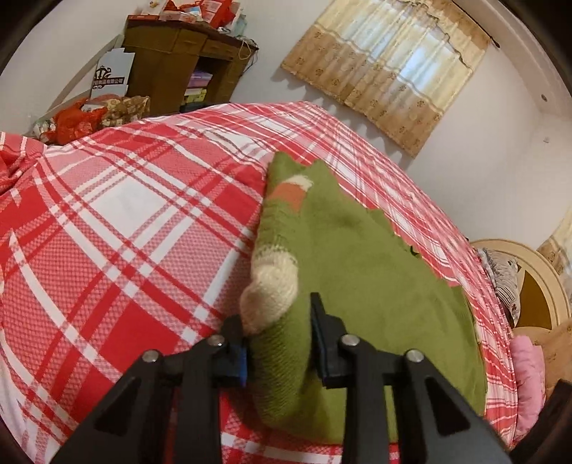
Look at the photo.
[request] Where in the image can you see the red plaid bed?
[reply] (x=125, y=214)
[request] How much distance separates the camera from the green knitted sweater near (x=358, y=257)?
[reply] 18.6cm
